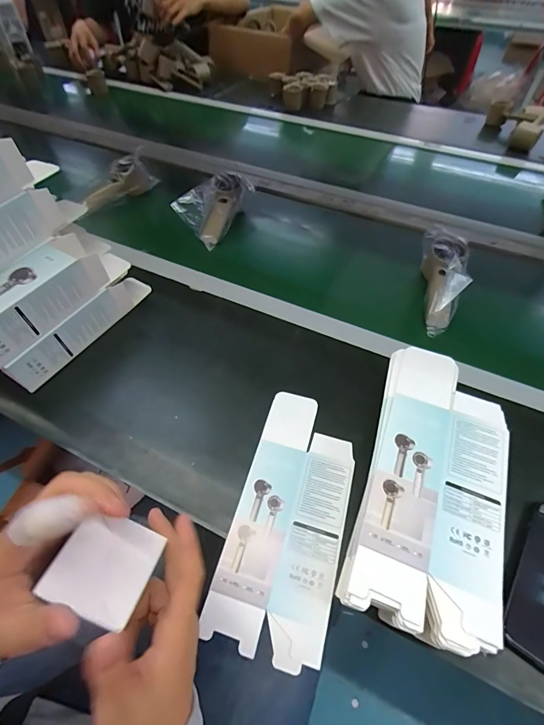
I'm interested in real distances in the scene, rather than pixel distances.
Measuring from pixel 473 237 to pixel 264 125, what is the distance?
817mm

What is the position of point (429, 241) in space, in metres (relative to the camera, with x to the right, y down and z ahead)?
(0.270, -0.207, 0.600)

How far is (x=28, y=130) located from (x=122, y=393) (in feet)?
3.357

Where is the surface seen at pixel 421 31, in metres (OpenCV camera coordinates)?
(0.476, -1.056, 1.120)

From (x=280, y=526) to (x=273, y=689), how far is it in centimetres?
21.1

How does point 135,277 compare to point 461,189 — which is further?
point 461,189

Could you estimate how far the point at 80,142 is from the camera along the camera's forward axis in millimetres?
931

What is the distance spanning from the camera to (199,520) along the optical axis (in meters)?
0.378

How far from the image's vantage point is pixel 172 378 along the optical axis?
489mm

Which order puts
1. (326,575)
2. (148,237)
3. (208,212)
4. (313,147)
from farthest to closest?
(313,147) > (148,237) > (208,212) > (326,575)

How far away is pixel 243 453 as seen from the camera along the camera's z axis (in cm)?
41.9

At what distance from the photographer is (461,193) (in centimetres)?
104.1

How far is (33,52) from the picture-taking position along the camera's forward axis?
4.088 ft

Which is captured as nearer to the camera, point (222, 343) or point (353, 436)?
point (353, 436)

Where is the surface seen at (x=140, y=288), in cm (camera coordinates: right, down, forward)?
(-21.3, -12.1, 56.8)

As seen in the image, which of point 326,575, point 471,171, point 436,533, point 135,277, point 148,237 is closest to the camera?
point 436,533

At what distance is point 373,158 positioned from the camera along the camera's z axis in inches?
52.96

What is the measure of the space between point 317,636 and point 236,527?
12.1 cm

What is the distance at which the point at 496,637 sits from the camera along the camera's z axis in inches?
10.47

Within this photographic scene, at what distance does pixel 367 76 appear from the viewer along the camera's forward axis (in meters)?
1.228

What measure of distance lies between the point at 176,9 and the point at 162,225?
940 mm

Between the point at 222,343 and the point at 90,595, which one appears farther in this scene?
the point at 222,343

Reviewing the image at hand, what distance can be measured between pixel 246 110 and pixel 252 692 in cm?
147.7
